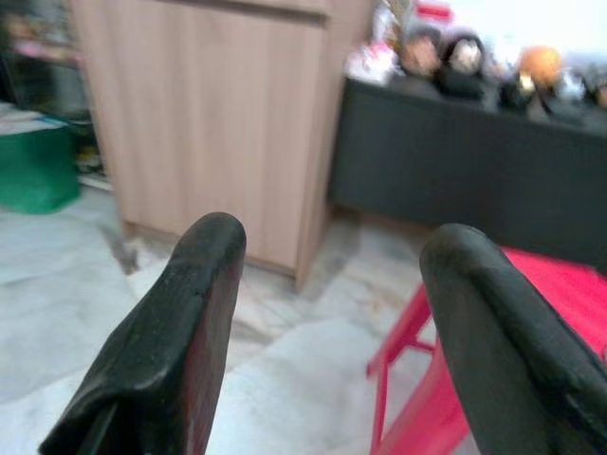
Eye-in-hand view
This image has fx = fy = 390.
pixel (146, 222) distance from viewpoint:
1.119 m
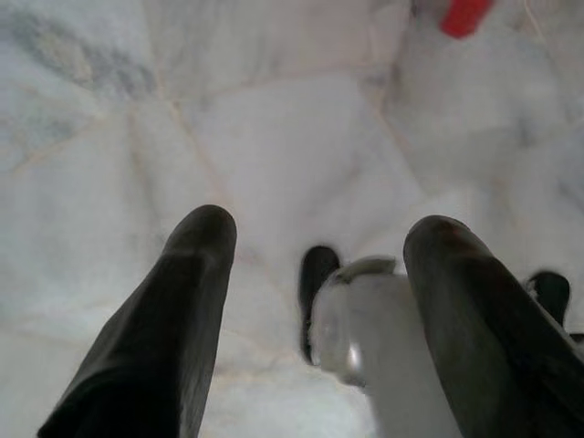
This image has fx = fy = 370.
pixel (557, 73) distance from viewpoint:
0.645 m
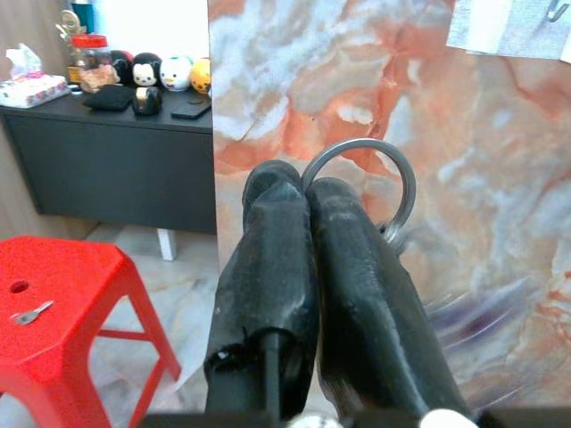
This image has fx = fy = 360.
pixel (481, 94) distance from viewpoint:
0.232 m
